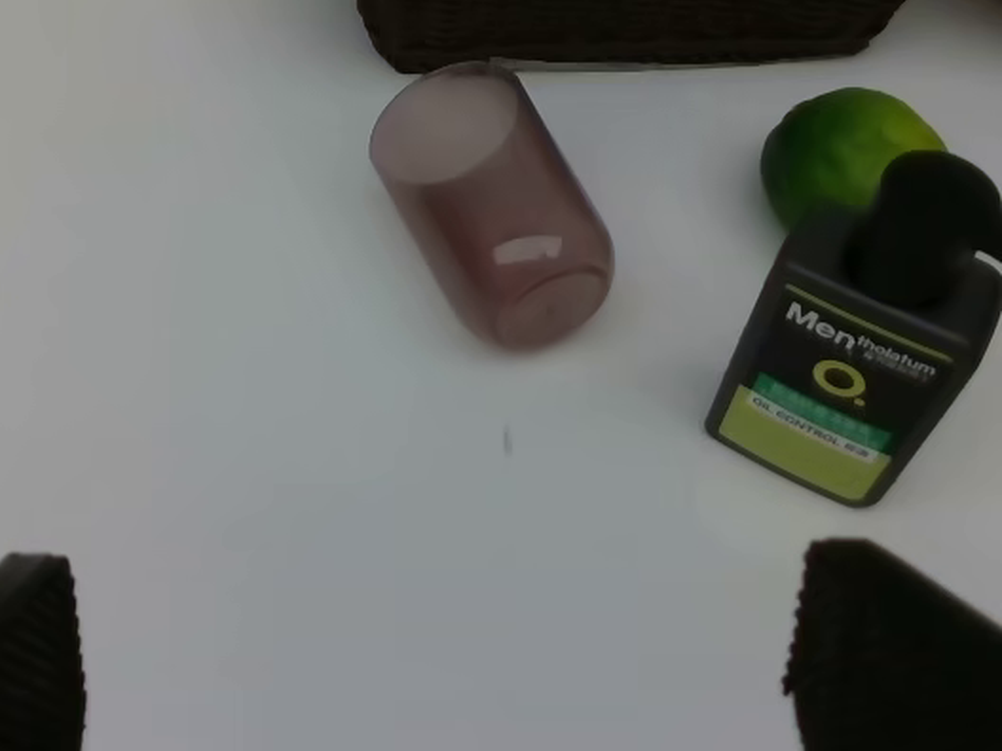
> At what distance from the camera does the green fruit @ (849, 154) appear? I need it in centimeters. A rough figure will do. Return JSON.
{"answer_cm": 44}
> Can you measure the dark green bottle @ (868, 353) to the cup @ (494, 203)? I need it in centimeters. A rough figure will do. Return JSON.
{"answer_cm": 13}
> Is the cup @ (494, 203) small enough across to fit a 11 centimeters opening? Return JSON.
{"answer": true}
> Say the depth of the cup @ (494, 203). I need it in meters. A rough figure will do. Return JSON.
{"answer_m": 0.41}
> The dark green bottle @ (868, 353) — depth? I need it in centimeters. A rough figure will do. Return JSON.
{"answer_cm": 34}
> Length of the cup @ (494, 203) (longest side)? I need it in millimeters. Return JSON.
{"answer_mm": 113}
